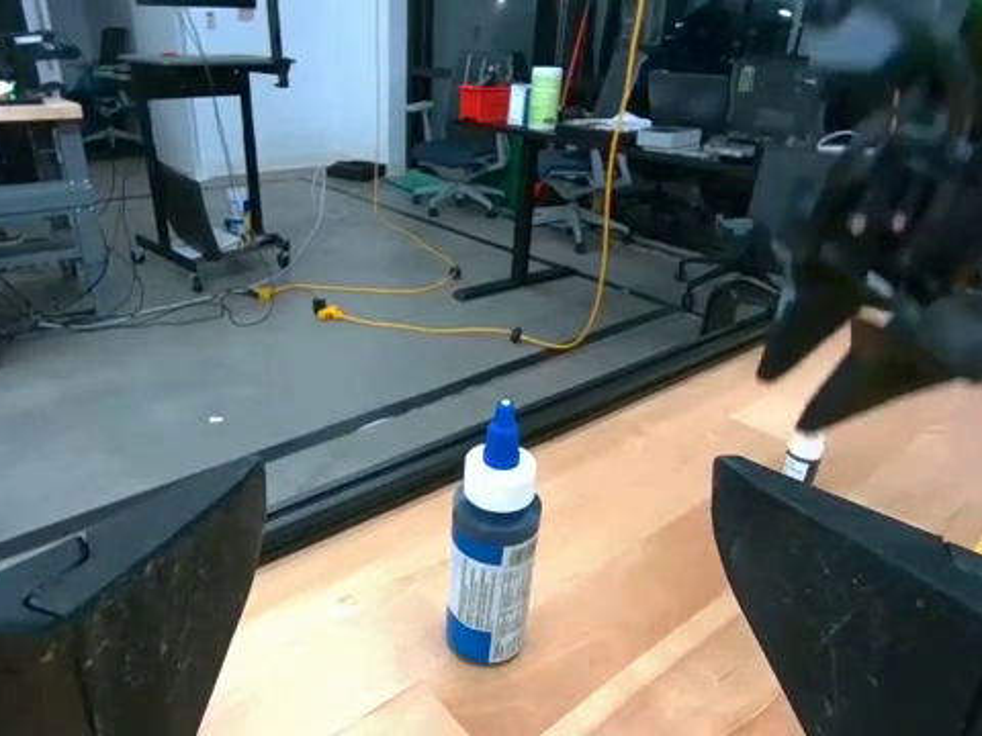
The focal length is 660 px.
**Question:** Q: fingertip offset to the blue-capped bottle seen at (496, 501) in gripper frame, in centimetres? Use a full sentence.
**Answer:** Measured from the fingertips in the gripper frame, the blue-capped bottle seen at (496, 501) lies 1.3 centimetres right, 7.2 centimetres down and 11.7 centimetres forward.

